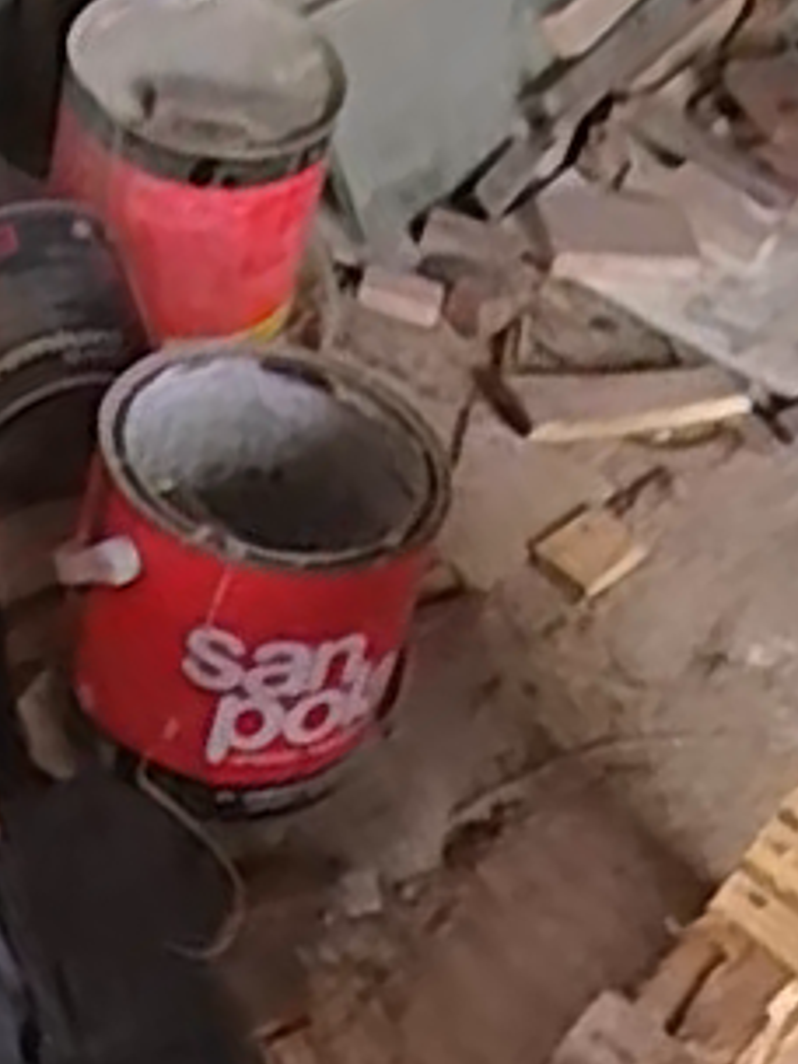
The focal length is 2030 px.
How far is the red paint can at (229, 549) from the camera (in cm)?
91.0
